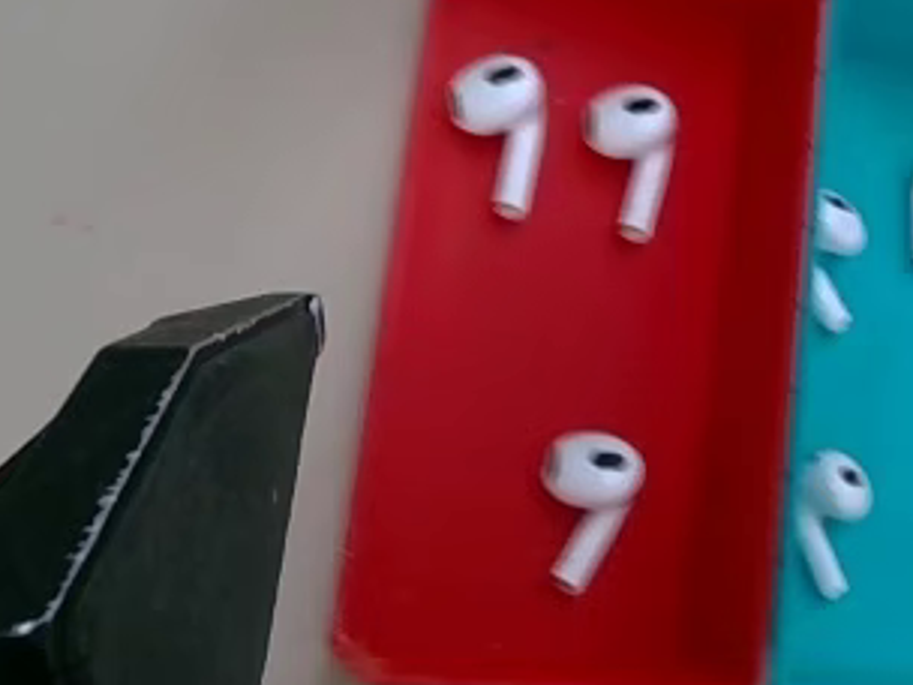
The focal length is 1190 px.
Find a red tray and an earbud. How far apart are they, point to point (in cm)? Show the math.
Red tray: at (533, 331), depth ≈ 23.7 cm
Earbud: at (497, 94), depth ≈ 23.0 cm
Offset in the image plane ≈ 4.7 cm
Depth offset = 23.7 − 23.0 = 0.7 cm
Straight-line distance = √(offset in the image plane² + depth offset²) = √(4.7² + 0.7²) = 4.8 cm
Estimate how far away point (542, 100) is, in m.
0.24
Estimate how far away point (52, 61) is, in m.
0.21
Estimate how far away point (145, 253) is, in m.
0.21
